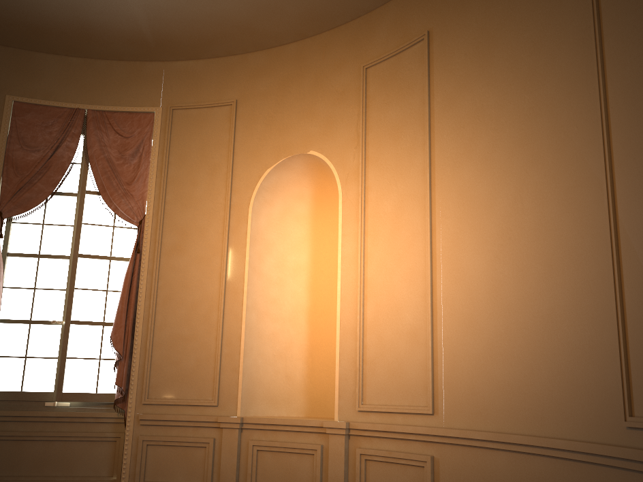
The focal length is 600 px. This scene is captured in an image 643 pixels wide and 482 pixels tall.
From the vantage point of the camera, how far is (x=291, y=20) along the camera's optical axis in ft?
17.5

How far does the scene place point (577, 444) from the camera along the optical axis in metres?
2.80

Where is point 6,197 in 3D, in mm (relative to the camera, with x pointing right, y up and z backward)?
(-2859, 396, -5592)

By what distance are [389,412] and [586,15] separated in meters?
2.76

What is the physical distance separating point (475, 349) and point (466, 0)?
2.44 meters

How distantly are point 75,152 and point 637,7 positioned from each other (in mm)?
4900

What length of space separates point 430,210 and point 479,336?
1005 millimetres

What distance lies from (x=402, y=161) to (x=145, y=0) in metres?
2.58

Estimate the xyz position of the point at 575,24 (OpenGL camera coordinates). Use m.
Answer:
(1.35, 1.15, -3.21)

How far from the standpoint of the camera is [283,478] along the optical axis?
15.4 feet

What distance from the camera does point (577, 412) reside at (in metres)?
2.89

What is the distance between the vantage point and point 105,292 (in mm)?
5673

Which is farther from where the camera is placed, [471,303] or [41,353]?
[41,353]

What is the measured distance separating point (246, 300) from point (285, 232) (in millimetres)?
777

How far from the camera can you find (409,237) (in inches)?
172

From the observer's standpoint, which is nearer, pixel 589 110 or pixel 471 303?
pixel 589 110

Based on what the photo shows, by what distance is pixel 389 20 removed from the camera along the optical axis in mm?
5002

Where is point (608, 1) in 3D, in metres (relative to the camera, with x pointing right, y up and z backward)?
(1.39, 1.16, -2.94)

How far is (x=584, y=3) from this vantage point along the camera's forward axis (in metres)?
3.15

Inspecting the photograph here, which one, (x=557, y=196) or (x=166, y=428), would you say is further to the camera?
(x=166, y=428)

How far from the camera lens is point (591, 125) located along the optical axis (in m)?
3.00

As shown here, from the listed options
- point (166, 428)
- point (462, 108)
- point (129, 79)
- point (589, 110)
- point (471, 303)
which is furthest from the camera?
point (129, 79)

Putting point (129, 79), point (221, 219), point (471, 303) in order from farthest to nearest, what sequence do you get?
point (129, 79)
point (221, 219)
point (471, 303)
